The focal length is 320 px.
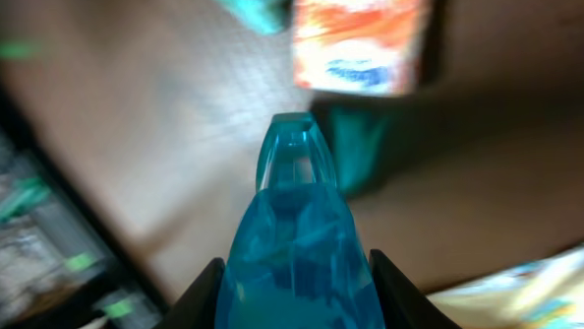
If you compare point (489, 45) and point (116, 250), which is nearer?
point (489, 45)

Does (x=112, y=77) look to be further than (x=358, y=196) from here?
Yes

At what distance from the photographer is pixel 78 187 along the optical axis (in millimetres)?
306

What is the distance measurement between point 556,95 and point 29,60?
1.187 feet

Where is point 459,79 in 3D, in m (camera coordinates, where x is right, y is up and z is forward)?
(0.083, 0.042, 0.157)

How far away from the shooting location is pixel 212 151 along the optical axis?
0.230m

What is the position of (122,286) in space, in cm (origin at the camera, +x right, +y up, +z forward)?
(-17.4, -12.5, 32.4)

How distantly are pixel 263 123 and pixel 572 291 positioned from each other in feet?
0.588

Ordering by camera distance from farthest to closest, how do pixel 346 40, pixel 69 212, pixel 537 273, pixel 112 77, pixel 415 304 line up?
1. pixel 69 212
2. pixel 112 77
3. pixel 537 273
4. pixel 346 40
5. pixel 415 304

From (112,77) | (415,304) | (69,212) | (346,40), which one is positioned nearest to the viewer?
(415,304)

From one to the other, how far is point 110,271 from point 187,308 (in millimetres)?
310

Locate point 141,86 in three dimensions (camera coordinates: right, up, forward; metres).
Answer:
(-0.110, 0.057, 0.230)

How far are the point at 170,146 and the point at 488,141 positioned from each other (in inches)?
8.24

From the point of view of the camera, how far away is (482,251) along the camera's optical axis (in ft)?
0.616

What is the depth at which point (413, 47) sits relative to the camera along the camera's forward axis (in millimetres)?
137

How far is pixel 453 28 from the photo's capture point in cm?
15.0

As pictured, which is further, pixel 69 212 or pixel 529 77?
pixel 69 212

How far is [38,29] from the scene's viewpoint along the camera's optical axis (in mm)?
243

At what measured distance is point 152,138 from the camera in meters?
0.246

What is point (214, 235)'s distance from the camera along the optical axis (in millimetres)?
264

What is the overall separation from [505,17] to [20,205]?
0.420 metres

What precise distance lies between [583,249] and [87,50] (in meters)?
0.331

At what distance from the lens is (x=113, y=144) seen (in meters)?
0.264
